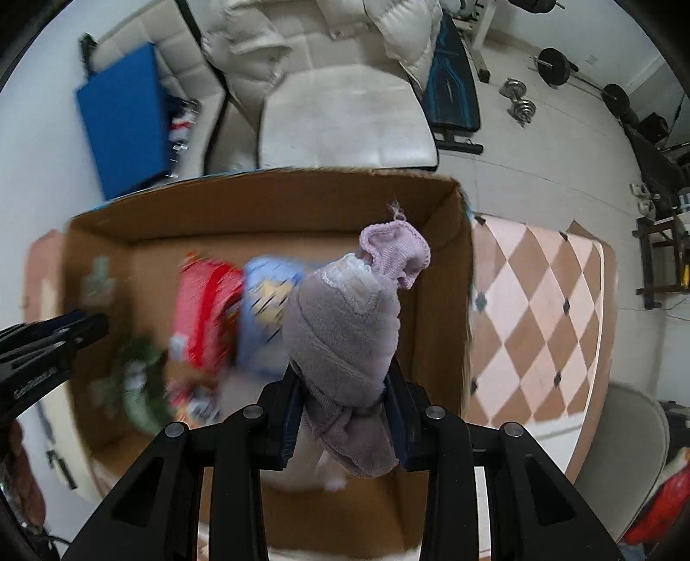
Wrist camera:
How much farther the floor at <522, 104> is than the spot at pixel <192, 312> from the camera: 61 centimeters.
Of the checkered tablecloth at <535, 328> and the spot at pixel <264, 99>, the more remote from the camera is the spot at pixel <264, 99>.
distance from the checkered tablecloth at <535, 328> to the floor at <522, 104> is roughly 132 centimeters
